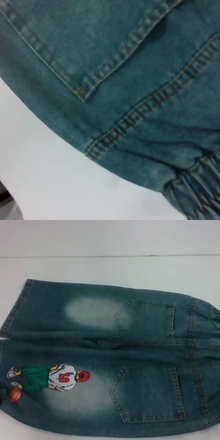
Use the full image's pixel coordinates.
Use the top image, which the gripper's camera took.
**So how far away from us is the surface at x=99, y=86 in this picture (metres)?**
0.224 metres

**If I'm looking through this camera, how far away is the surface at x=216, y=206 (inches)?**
8.1 inches

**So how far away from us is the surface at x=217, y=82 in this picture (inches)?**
7.9 inches

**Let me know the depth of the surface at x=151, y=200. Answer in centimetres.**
22.0 centimetres

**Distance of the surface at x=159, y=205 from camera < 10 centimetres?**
Nope

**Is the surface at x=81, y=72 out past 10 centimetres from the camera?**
Yep

